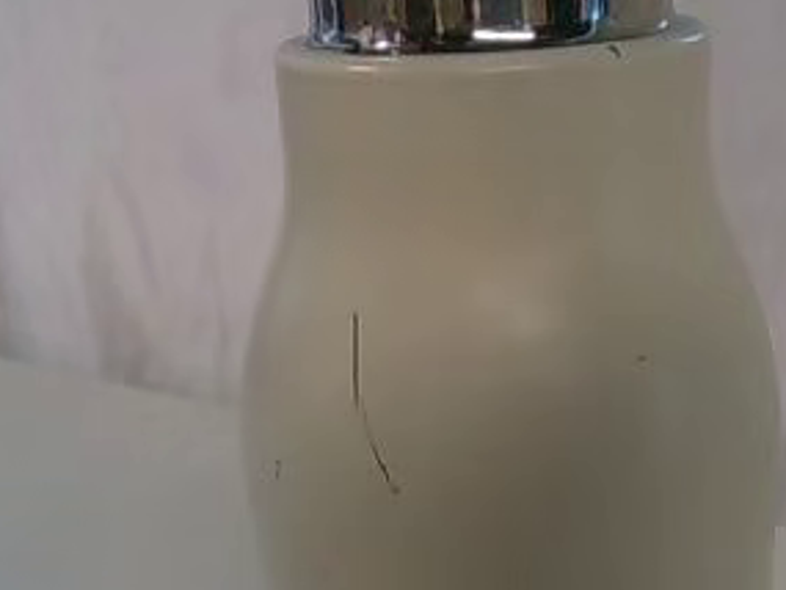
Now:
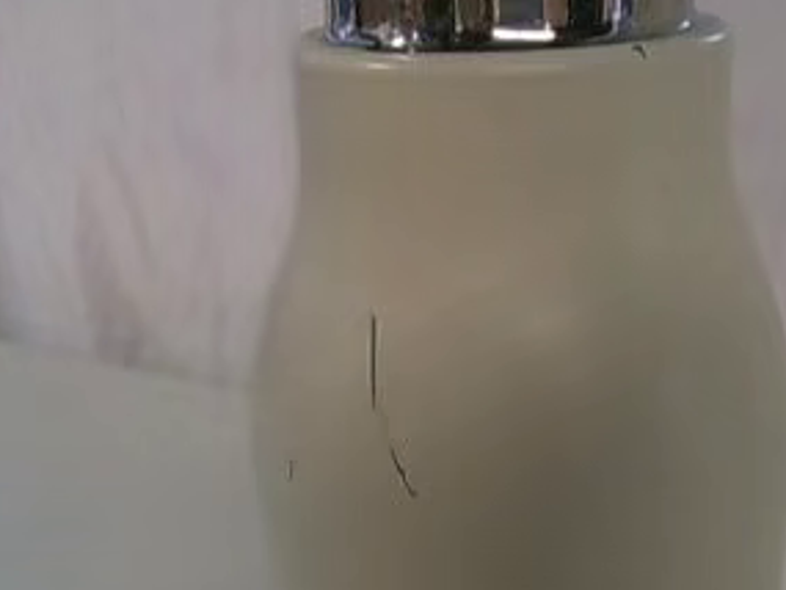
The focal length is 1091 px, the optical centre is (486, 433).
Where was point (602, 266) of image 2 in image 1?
[589, 287]
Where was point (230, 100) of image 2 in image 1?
[234, 119]
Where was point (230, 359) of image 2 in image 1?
[233, 377]
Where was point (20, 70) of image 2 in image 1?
[27, 89]
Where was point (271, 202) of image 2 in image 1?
[275, 220]
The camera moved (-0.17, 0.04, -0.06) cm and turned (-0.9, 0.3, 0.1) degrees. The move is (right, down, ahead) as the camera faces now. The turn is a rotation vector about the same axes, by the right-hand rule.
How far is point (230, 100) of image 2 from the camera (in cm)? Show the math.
In image 1: (234, 119)
Lens distortion: small
Corrected for the turn = (234, 119) rotated by (0.9, -0.3, -0.1) degrees = (226, 100)
Parallax in x = 226 - 230 = -4 px, too small to triangulate
Depth: about 55.5 cm
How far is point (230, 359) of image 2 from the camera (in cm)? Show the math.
In image 1: (233, 377)
Lens distortion: small
Corrected for the turn = (233, 377) rotated by (0.9, -0.3, -0.1) degrees = (227, 360)
Parallax in x = 227 - 230 = -3 px, too small to triangulate
Depth: about 63.0 cm
